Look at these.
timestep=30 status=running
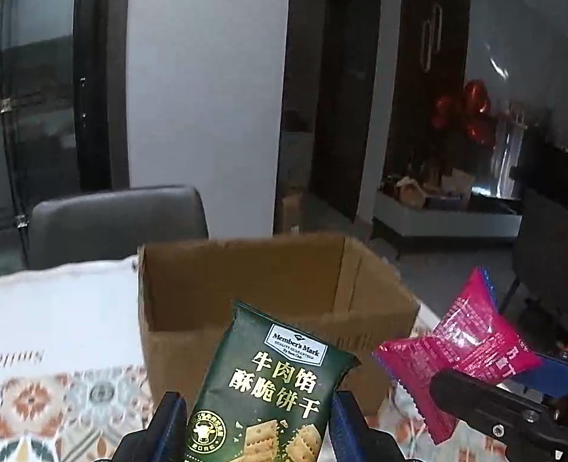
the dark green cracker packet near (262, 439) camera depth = 10 cm
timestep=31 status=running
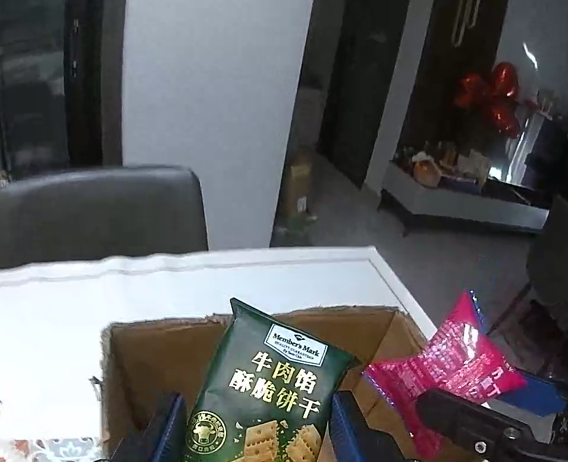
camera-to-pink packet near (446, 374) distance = 14 cm
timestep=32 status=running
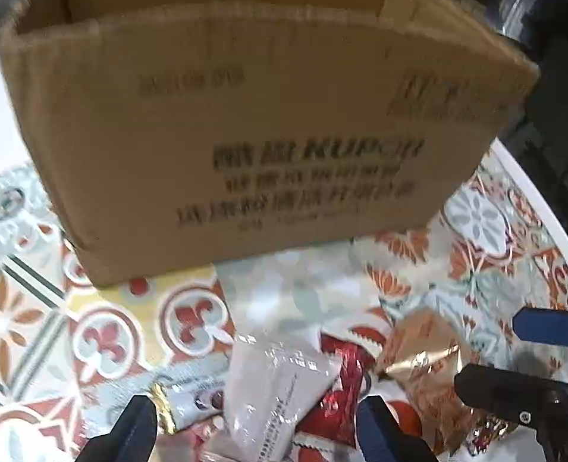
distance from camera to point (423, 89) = 14 cm
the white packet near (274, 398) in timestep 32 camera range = 15 cm
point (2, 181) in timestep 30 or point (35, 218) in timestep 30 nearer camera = point (35, 218) in timestep 30
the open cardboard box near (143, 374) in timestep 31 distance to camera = 24 cm
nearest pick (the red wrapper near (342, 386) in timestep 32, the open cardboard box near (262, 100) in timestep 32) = the open cardboard box
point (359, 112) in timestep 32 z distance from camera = 14 cm
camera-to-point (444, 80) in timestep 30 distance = 237 cm
